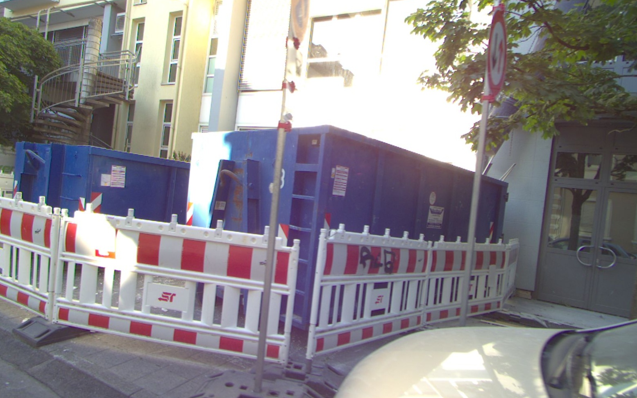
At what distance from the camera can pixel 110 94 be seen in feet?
37.0

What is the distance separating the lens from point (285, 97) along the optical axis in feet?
8.05

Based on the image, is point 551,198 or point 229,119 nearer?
point 551,198

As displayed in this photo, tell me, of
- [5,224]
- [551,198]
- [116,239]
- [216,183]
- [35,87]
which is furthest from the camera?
[35,87]

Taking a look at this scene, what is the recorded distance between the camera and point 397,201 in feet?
16.2

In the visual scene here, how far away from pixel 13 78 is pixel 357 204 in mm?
10836

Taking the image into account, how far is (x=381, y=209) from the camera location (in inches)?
184

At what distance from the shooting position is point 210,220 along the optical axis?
469 cm

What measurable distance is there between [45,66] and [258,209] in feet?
37.0

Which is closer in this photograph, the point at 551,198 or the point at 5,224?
the point at 5,224

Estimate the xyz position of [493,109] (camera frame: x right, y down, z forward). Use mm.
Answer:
(1269, -626, 3017)

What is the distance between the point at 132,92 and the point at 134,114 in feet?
6.03

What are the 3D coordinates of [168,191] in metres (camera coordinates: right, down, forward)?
(-2.36, -0.11, 6.27)

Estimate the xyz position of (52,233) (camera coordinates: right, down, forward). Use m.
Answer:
(-2.37, 0.29, 3.50)

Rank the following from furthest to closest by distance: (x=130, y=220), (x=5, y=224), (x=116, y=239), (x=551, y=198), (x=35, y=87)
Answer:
(x=35, y=87) → (x=551, y=198) → (x=130, y=220) → (x=5, y=224) → (x=116, y=239)

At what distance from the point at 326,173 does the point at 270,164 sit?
2.45 ft

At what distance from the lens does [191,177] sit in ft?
17.4

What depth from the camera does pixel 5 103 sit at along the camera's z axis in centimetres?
995

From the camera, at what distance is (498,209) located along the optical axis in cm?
752

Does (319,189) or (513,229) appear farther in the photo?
(513,229)

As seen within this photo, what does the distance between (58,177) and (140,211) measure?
3.81 feet

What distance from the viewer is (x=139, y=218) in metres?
5.89

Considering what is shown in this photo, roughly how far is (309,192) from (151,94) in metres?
11.5
